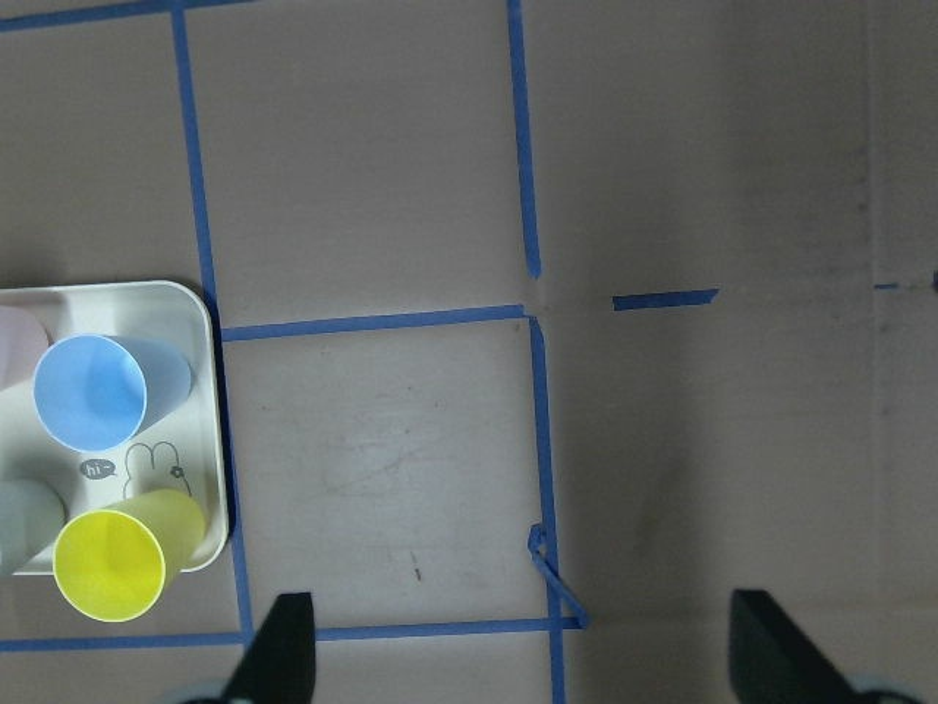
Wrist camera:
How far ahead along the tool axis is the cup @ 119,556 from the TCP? 31.5cm
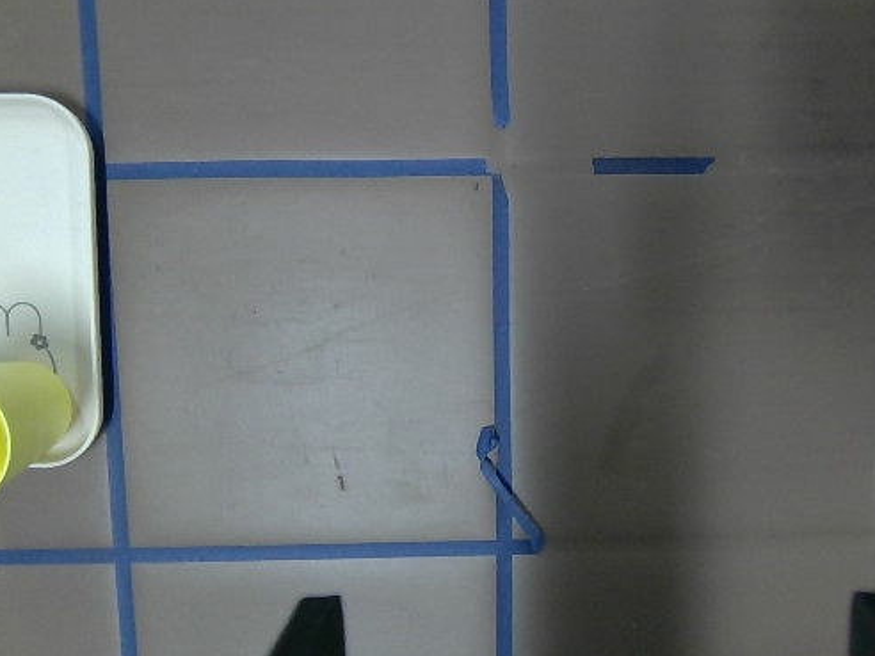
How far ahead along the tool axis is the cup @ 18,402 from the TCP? 27.9cm
